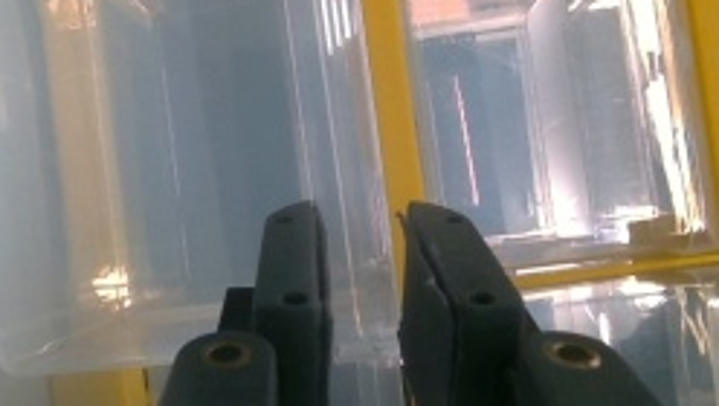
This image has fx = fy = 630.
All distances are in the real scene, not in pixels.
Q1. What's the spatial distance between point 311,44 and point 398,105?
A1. 10.4 centimetres.

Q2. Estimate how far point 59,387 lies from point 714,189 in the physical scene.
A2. 19.5 centimetres.

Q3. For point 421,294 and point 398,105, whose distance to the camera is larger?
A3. Point 398,105.

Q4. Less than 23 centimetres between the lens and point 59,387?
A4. Yep.

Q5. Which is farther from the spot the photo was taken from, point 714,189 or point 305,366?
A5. Point 714,189.

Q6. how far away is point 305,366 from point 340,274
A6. 1.9 centimetres.

